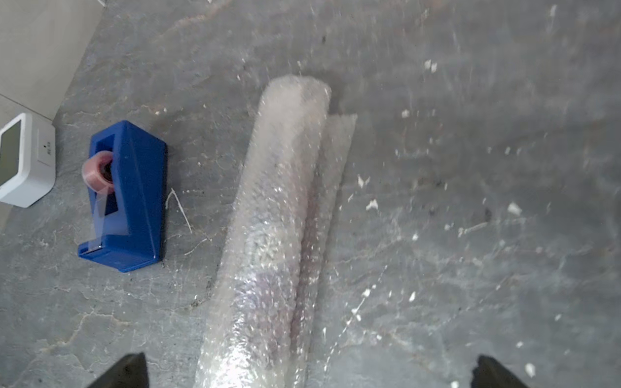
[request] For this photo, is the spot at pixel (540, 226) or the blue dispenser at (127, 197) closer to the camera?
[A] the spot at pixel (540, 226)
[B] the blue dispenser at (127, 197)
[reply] A
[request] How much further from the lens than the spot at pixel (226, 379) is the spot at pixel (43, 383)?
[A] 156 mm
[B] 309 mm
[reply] A
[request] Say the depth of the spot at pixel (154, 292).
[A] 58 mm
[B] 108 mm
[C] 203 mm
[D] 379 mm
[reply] D
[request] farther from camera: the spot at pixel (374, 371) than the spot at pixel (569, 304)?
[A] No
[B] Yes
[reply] B
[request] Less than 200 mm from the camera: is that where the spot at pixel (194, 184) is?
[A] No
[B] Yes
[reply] A
